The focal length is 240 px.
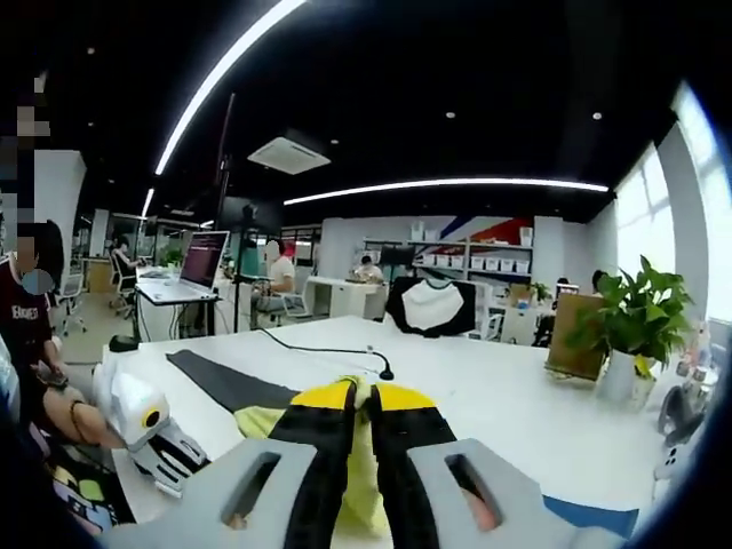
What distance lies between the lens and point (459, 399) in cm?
45.2

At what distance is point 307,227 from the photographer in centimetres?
654.1

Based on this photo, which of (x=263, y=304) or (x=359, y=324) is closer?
(x=359, y=324)

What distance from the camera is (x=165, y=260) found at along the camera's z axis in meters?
2.39

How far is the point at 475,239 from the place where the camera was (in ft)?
15.92

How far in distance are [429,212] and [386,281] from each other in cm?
213.3

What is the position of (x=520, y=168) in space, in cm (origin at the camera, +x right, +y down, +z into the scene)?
(238.2, -159.3, 282.5)

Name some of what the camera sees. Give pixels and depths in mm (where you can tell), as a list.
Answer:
- template (223, 387): 392 mm
- garment (257, 421): 314 mm
- black cable (332, 349)
- potted plant (635, 320)

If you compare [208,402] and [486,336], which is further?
[486,336]

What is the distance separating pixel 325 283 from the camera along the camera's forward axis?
382.4 centimetres

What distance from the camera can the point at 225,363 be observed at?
0.51 metres

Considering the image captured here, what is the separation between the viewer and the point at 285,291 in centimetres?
249.3

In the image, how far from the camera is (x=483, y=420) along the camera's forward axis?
1.181ft

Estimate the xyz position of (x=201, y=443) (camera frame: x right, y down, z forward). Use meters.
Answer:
(-0.229, 0.241, 0.220)

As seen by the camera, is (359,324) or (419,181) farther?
(419,181)

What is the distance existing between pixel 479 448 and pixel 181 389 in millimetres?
514

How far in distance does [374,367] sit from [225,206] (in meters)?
2.11

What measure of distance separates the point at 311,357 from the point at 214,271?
0.49 metres
